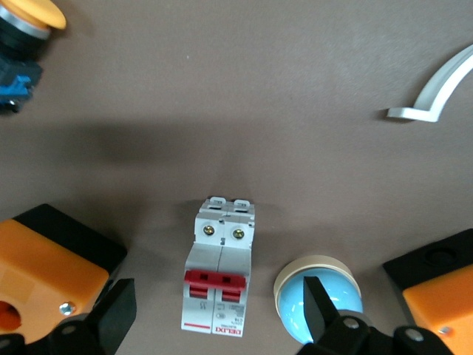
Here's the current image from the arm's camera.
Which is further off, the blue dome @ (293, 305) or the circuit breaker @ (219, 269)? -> the blue dome
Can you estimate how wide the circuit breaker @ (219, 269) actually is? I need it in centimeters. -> 3.6 centimeters
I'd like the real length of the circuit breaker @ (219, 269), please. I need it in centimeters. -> 8.7 centimeters
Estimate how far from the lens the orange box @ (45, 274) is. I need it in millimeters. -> 171 millimeters
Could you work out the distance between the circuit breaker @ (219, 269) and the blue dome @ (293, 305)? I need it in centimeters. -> 7.2 centimeters
